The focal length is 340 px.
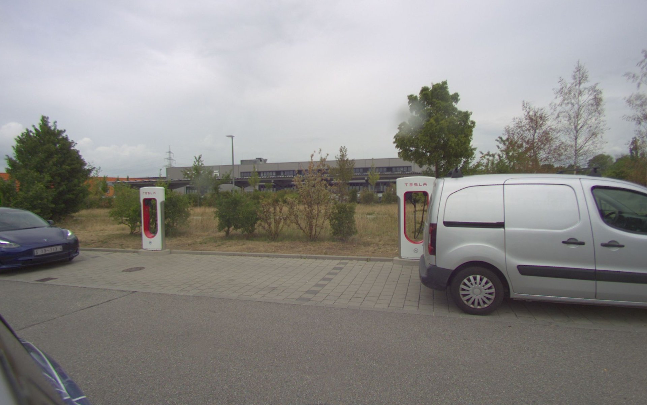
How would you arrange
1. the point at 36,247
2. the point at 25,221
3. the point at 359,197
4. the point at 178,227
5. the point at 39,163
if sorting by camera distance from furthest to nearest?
the point at 359,197
the point at 39,163
the point at 178,227
the point at 25,221
the point at 36,247

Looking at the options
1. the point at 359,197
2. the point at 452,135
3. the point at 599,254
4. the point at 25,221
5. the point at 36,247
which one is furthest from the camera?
the point at 359,197

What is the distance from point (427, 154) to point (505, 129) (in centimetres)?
1126

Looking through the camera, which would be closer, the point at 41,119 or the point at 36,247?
the point at 36,247

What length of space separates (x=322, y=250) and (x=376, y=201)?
25263 mm

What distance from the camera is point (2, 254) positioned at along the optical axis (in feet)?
23.5

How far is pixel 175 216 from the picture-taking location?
38.8ft

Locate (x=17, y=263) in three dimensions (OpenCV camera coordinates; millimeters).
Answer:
(-6606, 1312, 7377)

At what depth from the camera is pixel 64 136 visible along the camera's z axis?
18.9 m

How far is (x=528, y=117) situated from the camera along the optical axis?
20.4 meters

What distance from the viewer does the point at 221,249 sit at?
368 inches

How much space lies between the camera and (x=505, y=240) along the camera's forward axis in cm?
412

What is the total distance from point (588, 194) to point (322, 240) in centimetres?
695

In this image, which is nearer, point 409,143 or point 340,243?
point 340,243

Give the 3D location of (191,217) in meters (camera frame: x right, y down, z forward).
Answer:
(-5.25, 0.66, 13.95)

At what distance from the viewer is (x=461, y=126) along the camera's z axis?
41.8 feet

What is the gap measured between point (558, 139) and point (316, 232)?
16.9 m

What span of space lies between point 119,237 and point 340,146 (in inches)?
888

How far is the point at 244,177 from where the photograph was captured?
259 feet

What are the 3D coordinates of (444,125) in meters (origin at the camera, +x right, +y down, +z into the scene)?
(4.39, -2.56, 11.71)

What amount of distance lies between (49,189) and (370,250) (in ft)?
60.1

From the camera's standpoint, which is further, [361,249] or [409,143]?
[409,143]

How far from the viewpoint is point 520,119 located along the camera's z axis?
20901 millimetres
